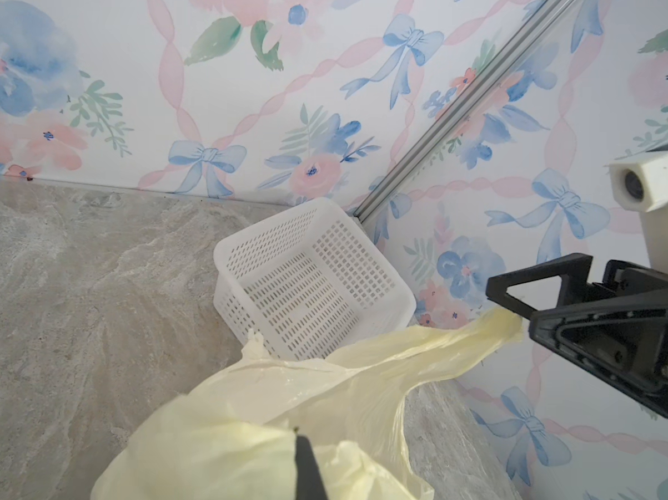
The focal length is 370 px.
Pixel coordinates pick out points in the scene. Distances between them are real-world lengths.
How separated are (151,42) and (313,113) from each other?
30.6cm

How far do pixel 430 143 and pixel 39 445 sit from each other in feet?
2.828

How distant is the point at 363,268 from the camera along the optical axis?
73.6 cm

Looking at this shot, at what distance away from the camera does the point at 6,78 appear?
38.5cm

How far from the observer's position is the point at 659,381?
0.739ft

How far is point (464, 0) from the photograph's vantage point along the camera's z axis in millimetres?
655

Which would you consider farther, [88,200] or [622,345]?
[88,200]

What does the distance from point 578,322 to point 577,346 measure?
0.046 ft

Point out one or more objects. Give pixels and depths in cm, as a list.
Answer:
- white perforated basket (308,279): 71.1 cm

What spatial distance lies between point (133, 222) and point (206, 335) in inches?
7.81

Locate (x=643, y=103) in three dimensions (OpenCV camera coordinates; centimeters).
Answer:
(51.1, -23.1, 68.4)

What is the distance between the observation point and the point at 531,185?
2.583 feet

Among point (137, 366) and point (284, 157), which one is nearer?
point (137, 366)

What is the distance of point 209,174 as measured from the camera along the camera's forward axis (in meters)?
0.661

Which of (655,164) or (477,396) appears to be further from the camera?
(477,396)

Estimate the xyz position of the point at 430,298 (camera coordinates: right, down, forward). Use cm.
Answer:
(21.9, 10.7, 91.7)

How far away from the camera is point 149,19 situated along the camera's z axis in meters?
0.423

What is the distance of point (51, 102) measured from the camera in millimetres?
430
